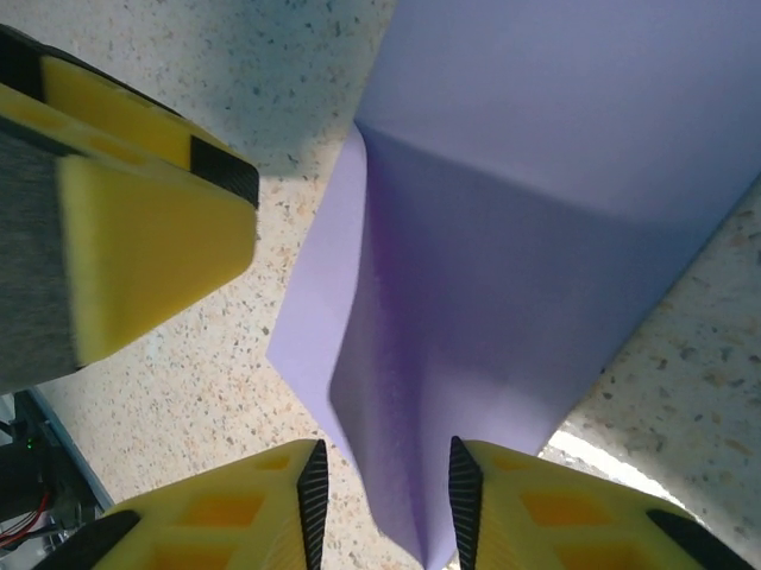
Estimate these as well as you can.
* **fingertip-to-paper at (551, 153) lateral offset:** Right by 1.4 inches
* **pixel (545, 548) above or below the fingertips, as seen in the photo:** Below
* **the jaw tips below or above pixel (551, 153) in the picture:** Below
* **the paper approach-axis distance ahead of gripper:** 1.5 inches
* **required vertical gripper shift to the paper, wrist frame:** Up by 2.1 inches
